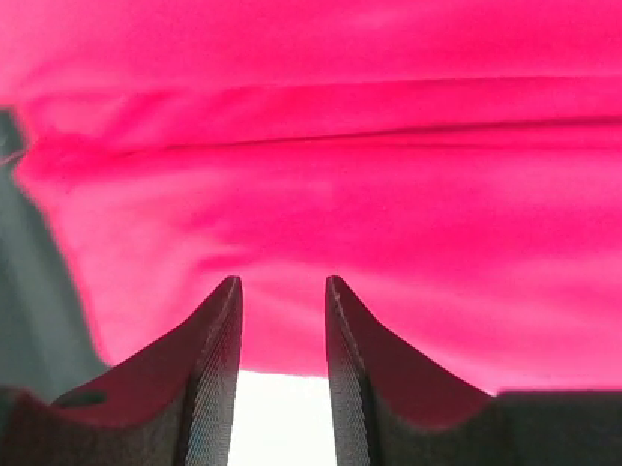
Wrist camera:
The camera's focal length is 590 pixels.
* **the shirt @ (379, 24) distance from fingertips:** 3.2 inches
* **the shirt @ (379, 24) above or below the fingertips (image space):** above
